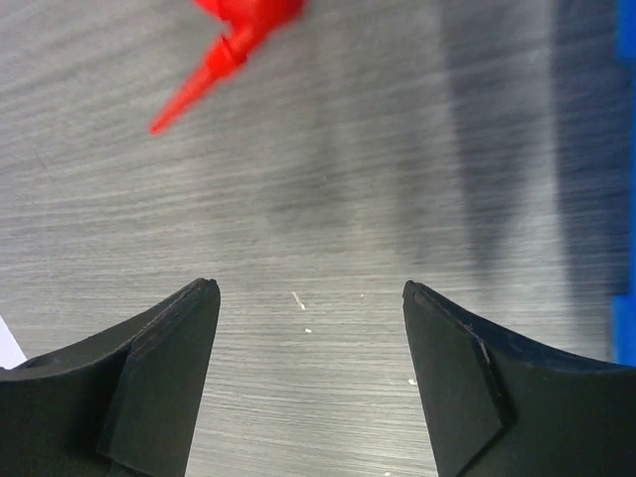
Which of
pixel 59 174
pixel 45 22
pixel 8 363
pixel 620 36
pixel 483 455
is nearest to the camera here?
pixel 483 455

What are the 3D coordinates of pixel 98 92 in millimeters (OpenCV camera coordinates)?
(-101, -68, 177)

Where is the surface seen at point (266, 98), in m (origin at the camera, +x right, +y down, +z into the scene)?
(-0.021, -0.056, 0.154)

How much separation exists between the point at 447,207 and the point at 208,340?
10.0 centimetres

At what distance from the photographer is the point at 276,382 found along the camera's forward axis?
21.8cm

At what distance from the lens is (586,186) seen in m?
0.131

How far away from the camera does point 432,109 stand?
0.136m

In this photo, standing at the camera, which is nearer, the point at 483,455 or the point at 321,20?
the point at 483,455

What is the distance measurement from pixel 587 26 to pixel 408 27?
0.052m

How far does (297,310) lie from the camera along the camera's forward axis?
192mm

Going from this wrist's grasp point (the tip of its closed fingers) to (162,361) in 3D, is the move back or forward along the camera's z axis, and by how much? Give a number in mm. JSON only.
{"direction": "back", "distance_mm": 55}

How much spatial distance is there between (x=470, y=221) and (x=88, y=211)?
193 mm

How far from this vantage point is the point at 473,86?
0.426 ft

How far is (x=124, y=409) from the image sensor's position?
2.97 inches

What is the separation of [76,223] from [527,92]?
226 millimetres

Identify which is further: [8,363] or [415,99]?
[8,363]

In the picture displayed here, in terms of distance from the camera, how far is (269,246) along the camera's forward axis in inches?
7.16

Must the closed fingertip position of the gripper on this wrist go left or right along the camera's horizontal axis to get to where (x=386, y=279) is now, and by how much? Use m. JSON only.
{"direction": "right", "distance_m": 0.032}

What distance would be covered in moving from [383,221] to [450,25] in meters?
0.073

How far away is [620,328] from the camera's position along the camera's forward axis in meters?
0.144

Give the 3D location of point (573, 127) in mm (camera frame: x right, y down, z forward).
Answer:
(83, -37, 125)

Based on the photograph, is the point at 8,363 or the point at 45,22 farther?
the point at 8,363

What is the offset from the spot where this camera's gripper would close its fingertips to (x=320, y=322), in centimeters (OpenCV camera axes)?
(0.4, 2.2, 4.1)

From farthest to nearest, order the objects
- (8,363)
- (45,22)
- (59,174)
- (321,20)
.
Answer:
1. (8,363)
2. (59,174)
3. (45,22)
4. (321,20)

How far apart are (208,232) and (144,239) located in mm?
41

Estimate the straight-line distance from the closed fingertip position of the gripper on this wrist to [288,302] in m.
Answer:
0.046

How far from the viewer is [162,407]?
0.094 m
